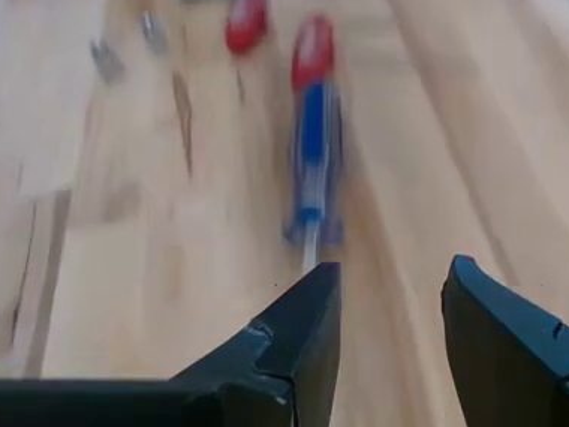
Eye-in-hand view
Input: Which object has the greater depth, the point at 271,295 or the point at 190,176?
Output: the point at 190,176
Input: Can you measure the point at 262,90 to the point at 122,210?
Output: 11.8 centimeters
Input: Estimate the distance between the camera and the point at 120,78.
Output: 35.8 centimeters
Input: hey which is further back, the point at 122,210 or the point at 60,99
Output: the point at 60,99
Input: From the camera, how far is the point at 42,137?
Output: 33.7 centimeters
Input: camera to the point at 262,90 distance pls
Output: 32.8 centimeters
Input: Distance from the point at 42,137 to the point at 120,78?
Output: 6.5 centimeters
